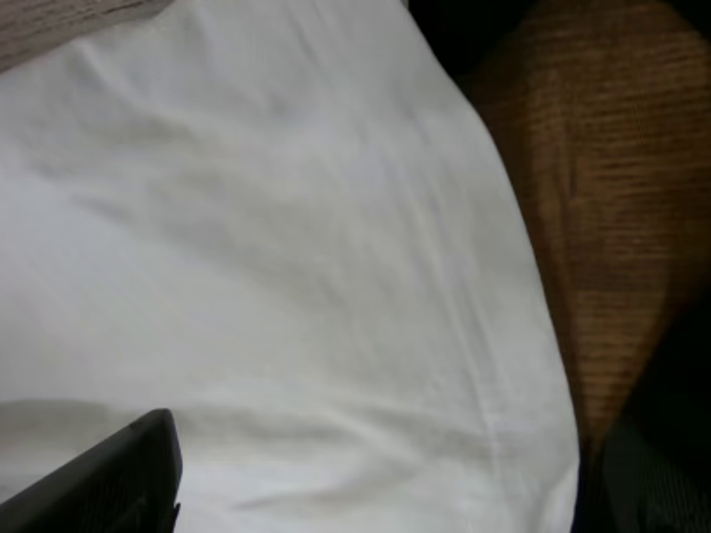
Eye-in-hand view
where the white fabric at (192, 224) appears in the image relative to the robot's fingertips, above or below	above
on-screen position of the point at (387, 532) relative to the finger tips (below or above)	below
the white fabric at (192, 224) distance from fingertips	0.104 meters
